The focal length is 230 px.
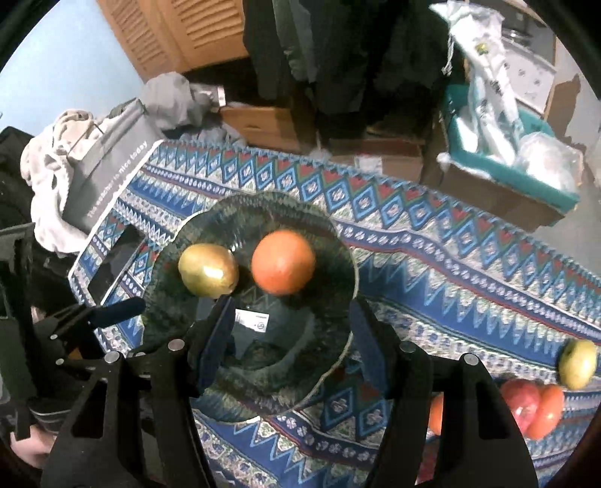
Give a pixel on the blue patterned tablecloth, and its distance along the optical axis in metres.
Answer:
(450, 255), 0.200 metres

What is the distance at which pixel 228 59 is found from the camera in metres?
0.546

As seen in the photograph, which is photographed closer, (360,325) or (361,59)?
(360,325)

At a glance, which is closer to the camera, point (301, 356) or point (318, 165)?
point (301, 356)

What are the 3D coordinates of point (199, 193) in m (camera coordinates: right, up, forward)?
(-0.150, 0.082, 0.356)

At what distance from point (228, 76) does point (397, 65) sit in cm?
67.0

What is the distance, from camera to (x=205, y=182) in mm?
357

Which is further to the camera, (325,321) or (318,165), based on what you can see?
(318,165)

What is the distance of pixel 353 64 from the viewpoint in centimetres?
34.3

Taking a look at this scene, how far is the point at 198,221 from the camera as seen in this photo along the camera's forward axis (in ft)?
0.919

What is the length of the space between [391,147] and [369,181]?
0.430m

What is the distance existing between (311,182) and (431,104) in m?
0.387

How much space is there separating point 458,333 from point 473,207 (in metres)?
0.145

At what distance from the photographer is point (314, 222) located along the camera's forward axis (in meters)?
0.224

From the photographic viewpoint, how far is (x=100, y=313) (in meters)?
0.141

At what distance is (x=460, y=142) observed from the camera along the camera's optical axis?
0.297 meters

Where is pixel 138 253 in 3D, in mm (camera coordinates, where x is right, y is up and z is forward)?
(-260, -18, 334)

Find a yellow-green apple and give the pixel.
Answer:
(577, 362)

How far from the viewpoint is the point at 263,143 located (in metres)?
0.846
